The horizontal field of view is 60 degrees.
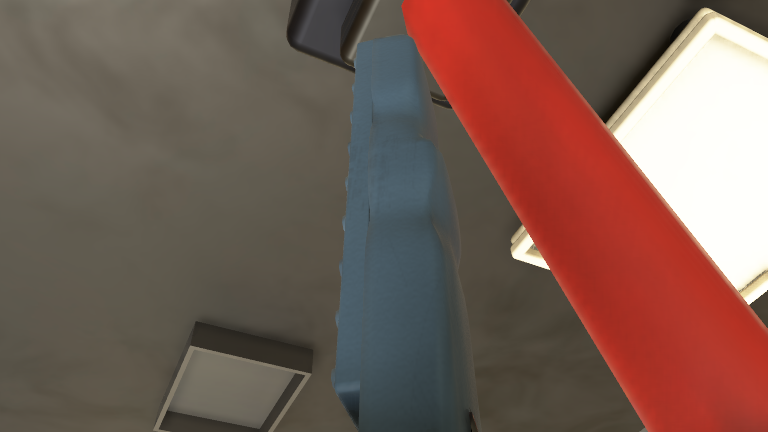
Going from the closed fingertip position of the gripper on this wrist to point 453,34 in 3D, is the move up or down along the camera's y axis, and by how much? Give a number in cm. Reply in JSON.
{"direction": "up", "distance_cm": 2.1}

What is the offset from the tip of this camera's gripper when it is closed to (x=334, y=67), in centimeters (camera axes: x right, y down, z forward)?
(-1.8, -3.8, 15.1)

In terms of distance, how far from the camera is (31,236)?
350 mm

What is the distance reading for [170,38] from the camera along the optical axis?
0.274 meters

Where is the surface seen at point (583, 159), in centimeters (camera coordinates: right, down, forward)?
(4.1, -1.2, 13.8)

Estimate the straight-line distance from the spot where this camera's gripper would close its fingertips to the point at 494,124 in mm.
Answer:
36

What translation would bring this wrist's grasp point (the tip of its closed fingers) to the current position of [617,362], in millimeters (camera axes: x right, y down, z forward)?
(47, 53, -10)

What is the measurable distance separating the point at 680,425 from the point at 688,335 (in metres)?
0.015

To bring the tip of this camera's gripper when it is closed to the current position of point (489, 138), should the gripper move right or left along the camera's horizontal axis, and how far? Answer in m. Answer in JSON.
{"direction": "right", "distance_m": 0.028}

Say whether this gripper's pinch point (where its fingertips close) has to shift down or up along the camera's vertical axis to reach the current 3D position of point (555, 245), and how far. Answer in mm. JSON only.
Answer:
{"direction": "down", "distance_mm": 32}

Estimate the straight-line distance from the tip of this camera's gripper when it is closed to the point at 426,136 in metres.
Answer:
0.031

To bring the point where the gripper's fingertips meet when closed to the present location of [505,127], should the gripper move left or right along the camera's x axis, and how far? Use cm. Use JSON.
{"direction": "right", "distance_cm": 3.1}

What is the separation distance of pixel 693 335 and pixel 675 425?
16mm

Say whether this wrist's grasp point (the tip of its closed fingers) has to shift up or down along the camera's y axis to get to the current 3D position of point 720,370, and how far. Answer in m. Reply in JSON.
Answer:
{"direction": "down", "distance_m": 0.051}

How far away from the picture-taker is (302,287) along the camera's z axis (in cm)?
38.3

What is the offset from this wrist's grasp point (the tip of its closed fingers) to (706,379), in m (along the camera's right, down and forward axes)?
(0.057, 0.053, -0.024)

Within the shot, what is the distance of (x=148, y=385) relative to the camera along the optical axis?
44.8 cm

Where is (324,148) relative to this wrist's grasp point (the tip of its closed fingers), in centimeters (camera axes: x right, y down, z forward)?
(-2.5, -0.6, 18.1)

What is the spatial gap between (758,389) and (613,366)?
0.027 m

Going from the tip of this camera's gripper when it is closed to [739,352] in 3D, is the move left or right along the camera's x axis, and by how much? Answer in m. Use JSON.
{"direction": "right", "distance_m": 0.063}
